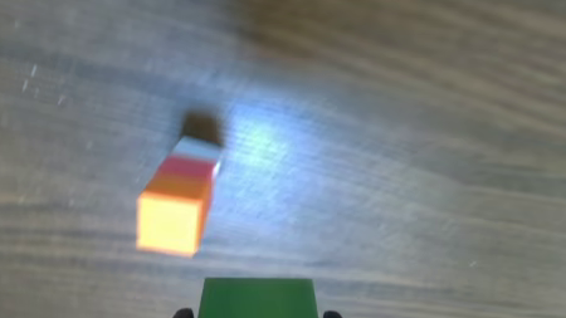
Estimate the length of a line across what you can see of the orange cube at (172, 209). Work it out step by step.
Real span ≈ 3.6 cm
Opposite edges: (167, 252), (178, 174)
Span in the image = √((178 − 167)² + (252 − 174)²) = 79 px
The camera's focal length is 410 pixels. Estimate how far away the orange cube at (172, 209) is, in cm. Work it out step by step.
Depth = focal length × real span ÷ span in the image = 410 × 3.6 ÷ 79 = 18.7 cm
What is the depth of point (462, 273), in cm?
26.7
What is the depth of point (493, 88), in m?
0.218
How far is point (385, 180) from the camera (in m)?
0.242
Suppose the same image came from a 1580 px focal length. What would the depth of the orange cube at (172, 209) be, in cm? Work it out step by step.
Depth = focal length × real span ÷ span in the image = 1580 × 3.6 ÷ 79 = 72.0 cm
